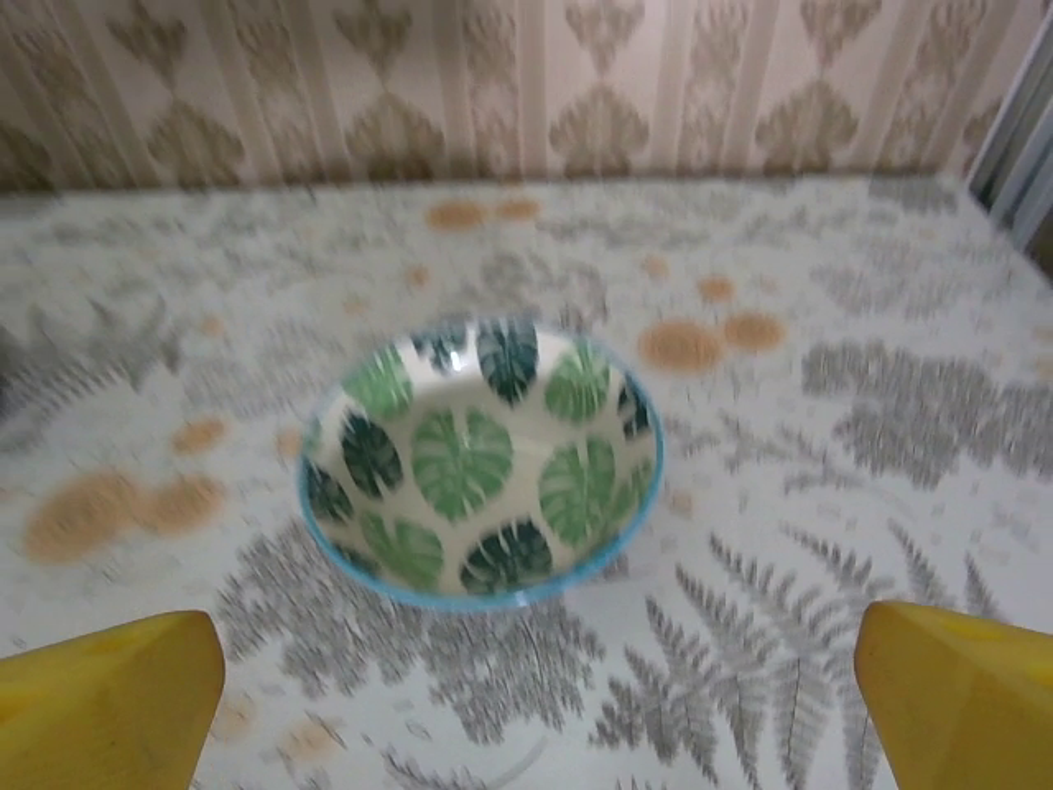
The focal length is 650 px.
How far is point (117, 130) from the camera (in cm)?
44.0
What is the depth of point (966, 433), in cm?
28.4
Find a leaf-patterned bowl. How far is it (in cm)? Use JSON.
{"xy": [481, 464], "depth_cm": 26.6}
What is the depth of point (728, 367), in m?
0.317
